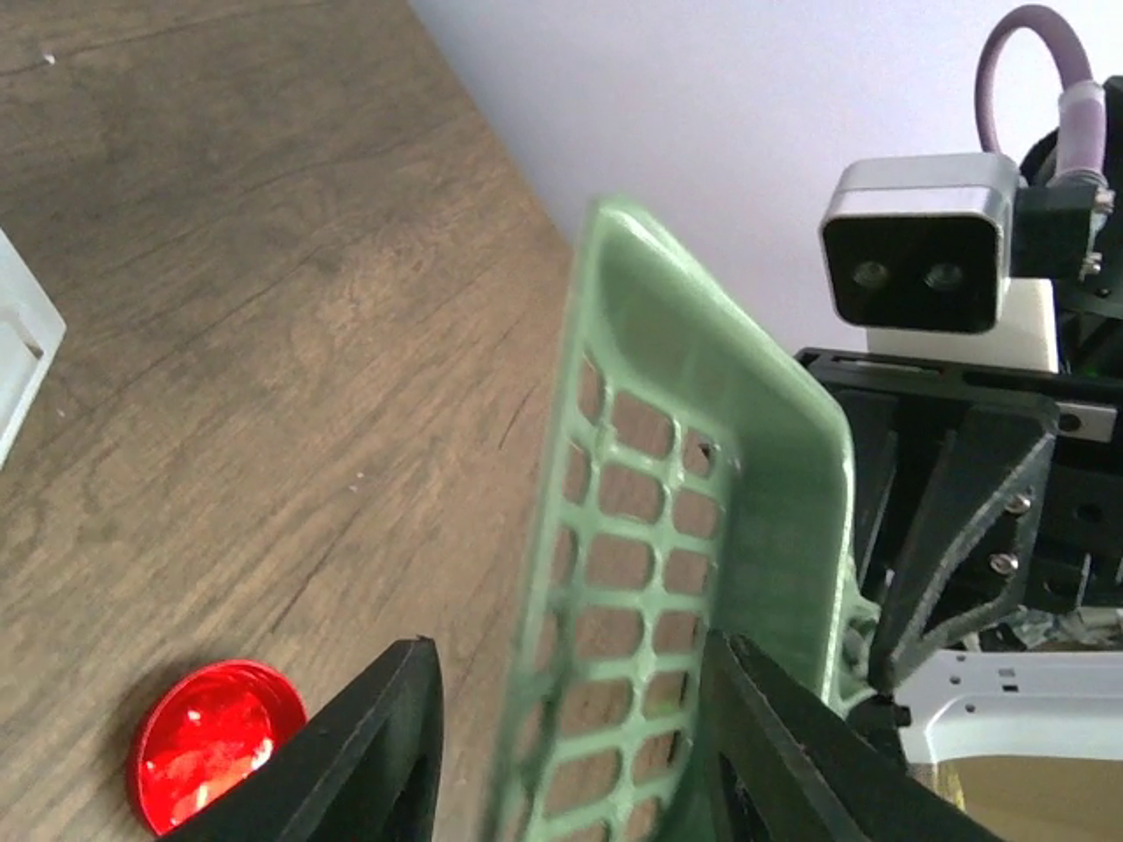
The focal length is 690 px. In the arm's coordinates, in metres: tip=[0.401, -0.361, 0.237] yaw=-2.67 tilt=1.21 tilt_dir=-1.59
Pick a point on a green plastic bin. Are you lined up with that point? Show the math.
Green plastic bin: at (739, 469)
Spot straight below the gripper: (26, 770)
Offset right in the picture ≈ 0.031 m
Offset up in the picture ≈ 0.039 m
Picture right, in the arm's axes = (cos(yaw), sin(yaw)) = (cos(-2.67), sin(-2.67)) = (-0.891, -0.454)
Picture up, in the arm's axes = (-sin(yaw), cos(yaw)) = (0.454, -0.891)
Move = offset right · picture right + offset up · picture up = 0.031 · (-0.891, -0.454) + 0.039 · (0.454, -0.891) = (-0.010, -0.049) m
New position = tip + move = (0.401, -0.361) + (-0.010, -0.049) = (0.391, -0.410) m
Length of the move = √((-0.010)² + (-0.049)²) = 0.050 m
Lined up (within 0.02 m)? 0.050 ≥ 0.02, so no
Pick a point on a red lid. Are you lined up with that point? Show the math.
Red lid: at (220, 723)
Spot straight below the gripper: (26, 770)
Offset right in the picture ≈ 0.057 m
Offset up in the picture ≈ 0.019 m
Picture right, in the arm's axes = (cos(yaw), sin(yaw)) = (cos(-2.67), sin(-2.67)) = (-0.891, -0.454)
Picture up, in the arm's axes = (-sin(yaw), cos(yaw)) = (0.454, -0.891)
Move = offset right · picture right + offset up · picture up = 0.057 · (-0.891, -0.454) + 0.019 · (0.454, -0.891) = (-0.042, -0.043) m
New position = tip + move = (0.401, -0.361) + (-0.042, -0.043) = (0.359, -0.404) m
Length of the move = √((-0.042)² + (-0.043)²) = 0.060 m
Lined up (within 0.02 m)? 0.060 ≥ 0.02, so no
